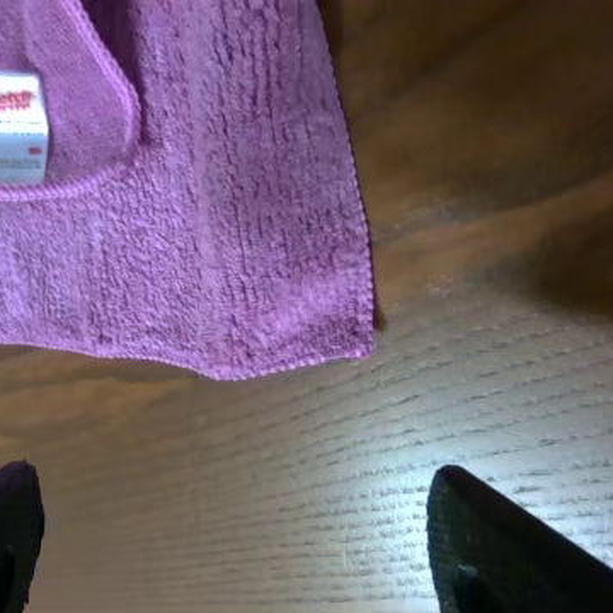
Are you pointing at the cloth near (179, 254) closely enough that the miss is under 3.4cm? Answer in JSON.

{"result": true}

Fingertips to the white tag near (5, 92): how far, in centimeters? Answer in JSON.

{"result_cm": 13.6}

How much farther forward along the gripper's pointing direction is the cloth near (179, 254) than the fingertips, in centimeters? Answer in JSON.

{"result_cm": 8.7}

